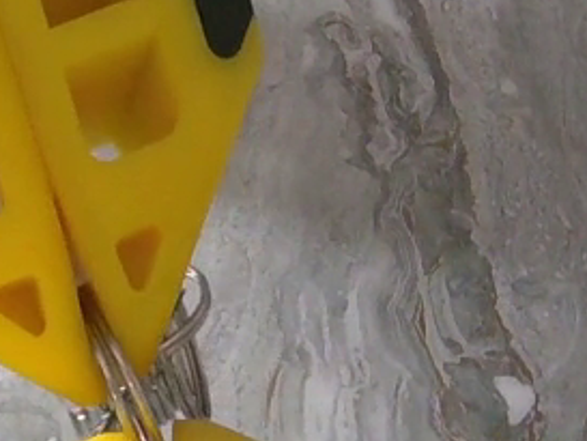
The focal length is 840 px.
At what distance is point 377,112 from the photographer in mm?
462

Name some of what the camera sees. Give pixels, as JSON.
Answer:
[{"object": "keyring", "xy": [181, 321]}]

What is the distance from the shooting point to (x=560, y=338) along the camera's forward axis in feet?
1.409

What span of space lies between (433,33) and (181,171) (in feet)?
1.442

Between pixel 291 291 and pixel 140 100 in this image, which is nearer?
pixel 140 100

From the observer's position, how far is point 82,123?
8.7 cm

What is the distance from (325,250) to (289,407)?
80 mm

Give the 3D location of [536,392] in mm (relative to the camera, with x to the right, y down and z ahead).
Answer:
(108, 77, 413)

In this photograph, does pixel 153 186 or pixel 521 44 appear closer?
pixel 153 186

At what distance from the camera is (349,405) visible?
0.383m

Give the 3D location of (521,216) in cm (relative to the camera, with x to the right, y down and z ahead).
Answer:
(11.4, -0.3, 45.6)

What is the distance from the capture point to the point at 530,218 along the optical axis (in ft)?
1.500

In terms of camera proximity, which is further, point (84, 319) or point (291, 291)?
point (291, 291)

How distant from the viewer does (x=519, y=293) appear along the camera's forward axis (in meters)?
0.435

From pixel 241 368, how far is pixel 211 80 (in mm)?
303

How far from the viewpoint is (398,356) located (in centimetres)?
40.1

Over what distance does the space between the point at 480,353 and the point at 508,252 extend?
0.059 m

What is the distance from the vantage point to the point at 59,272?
0.260 feet
